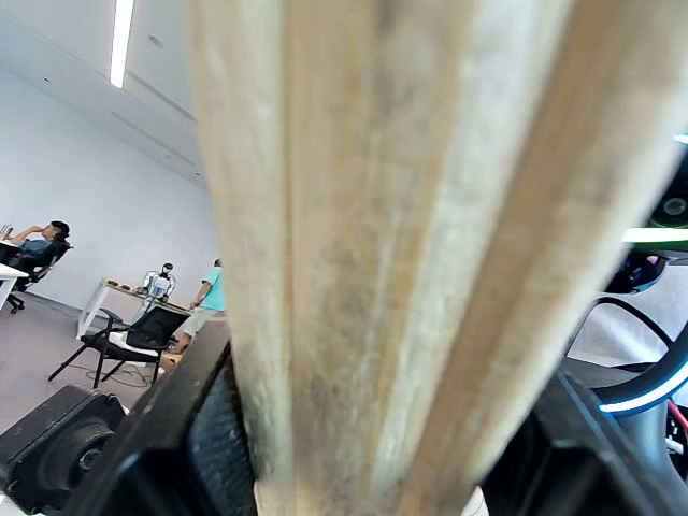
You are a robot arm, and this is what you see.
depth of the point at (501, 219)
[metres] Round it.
0.05 m

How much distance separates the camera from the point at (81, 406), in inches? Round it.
6 in

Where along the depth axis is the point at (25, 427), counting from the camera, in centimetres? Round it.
13 cm

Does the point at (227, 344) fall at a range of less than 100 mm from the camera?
Yes

